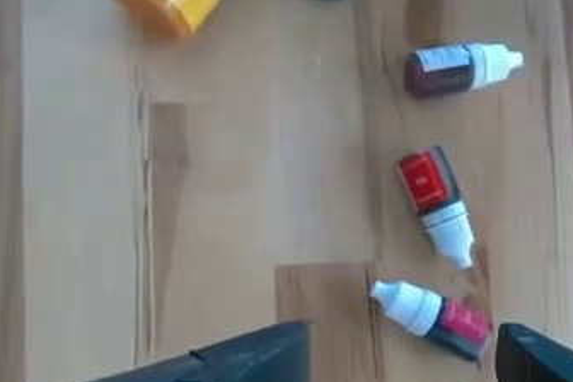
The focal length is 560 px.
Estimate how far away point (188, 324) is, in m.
0.206
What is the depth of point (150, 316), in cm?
20.3
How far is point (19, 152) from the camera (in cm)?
19.8
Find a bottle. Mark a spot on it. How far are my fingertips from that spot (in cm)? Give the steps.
Where the fingertips would meet: pixel (410, 345), depth ≈ 10.9 cm
Bottle: pixel (452, 69), depth ≈ 21.6 cm
Ahead = object depth - fingertip depth = 21.6 - 10.9 = 10.7 cm
Right of the fingertips ≈ 2.7 cm
Down from the fingertips ≈ -9.0 cm
Total distance = √(ahead² + right² + down²) = √(10.7² + 2.7² + (-9.0)²) = 14.2 cm
